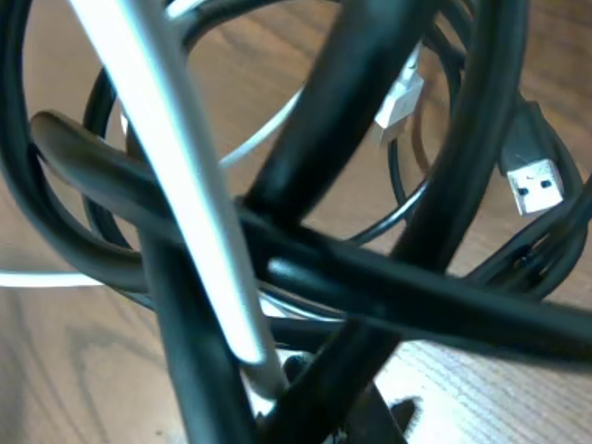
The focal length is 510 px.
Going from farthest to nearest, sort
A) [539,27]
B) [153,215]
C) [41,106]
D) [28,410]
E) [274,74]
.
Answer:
[41,106]
[28,410]
[274,74]
[539,27]
[153,215]

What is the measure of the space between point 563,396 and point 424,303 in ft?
0.601

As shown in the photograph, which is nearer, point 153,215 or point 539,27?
point 153,215

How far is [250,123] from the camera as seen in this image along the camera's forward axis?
294mm

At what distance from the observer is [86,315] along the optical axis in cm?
33.5

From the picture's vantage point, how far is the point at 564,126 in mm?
217

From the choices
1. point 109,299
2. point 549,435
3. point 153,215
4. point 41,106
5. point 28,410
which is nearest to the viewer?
point 153,215

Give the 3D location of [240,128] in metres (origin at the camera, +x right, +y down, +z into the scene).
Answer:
(-0.032, -0.055, 0.297)

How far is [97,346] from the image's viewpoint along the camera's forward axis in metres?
0.327

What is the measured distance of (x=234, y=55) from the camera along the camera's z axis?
0.306 metres

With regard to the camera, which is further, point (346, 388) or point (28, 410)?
point (28, 410)

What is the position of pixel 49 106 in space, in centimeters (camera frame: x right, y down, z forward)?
(-18.5, -8.6, 38.2)

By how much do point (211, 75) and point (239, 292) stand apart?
27.5cm

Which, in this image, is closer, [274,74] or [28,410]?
[274,74]

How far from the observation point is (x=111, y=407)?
0.314 m

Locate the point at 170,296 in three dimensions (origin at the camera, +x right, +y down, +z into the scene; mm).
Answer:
(-16, 9, 63)

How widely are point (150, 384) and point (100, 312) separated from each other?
61 mm

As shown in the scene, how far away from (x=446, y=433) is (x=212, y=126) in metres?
0.209

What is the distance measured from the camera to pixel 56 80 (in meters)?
0.381

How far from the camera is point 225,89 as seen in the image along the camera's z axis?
1.004 feet

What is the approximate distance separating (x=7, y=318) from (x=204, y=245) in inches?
14.91

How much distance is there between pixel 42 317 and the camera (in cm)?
35.4

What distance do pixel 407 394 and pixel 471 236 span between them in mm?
79
